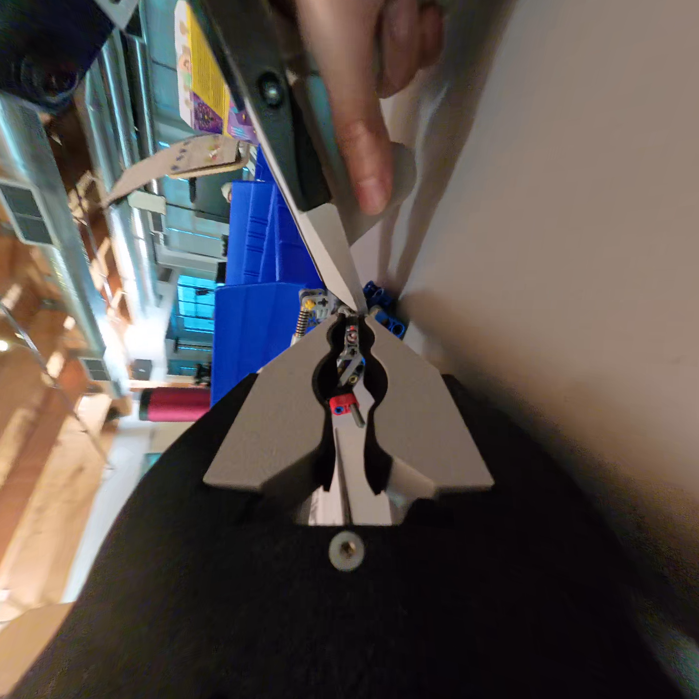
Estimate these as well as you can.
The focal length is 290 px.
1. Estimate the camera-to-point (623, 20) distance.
0.075 metres.
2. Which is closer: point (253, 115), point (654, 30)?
Point (654, 30).
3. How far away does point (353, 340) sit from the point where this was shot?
0.141 metres.
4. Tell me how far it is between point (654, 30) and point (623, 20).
0.011 metres.
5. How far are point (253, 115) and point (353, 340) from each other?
0.092 metres.
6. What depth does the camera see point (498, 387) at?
0.100 metres.
